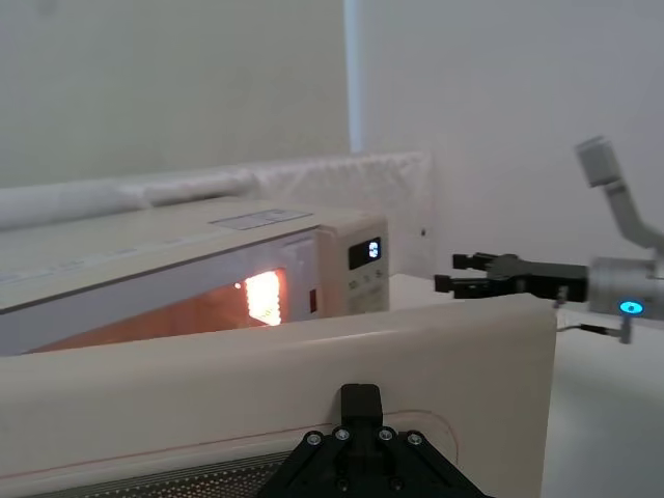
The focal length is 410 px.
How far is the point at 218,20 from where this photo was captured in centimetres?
70.9

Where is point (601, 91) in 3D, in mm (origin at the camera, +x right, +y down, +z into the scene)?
(487, -289, 748)

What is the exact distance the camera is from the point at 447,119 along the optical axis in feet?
3.080

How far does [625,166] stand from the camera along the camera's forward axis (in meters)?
0.751

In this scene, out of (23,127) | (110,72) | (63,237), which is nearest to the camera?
(63,237)

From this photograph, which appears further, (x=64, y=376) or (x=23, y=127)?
(x=23, y=127)

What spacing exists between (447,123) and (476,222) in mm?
237

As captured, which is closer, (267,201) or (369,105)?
(267,201)

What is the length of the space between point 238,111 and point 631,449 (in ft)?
2.504

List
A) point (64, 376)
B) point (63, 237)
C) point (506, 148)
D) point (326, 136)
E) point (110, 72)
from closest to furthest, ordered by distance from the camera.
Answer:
1. point (64, 376)
2. point (63, 237)
3. point (110, 72)
4. point (506, 148)
5. point (326, 136)

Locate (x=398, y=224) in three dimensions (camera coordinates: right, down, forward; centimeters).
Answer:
(14.7, -5.6, 95.8)

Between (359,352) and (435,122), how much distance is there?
0.886 metres

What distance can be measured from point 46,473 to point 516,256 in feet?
1.474

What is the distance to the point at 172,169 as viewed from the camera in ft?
2.235

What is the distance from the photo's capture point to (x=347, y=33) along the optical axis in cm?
97.9

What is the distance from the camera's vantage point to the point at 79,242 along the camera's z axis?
1.151 ft

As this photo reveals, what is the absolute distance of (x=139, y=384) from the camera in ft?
0.510

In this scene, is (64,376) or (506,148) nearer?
(64,376)

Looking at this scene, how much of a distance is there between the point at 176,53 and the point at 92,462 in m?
0.662

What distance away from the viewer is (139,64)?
0.616 metres

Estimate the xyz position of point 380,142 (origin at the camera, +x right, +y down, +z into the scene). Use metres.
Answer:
(0.114, -0.274, 1.059)

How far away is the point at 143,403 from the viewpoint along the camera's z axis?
156 mm

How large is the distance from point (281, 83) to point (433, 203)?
452 millimetres
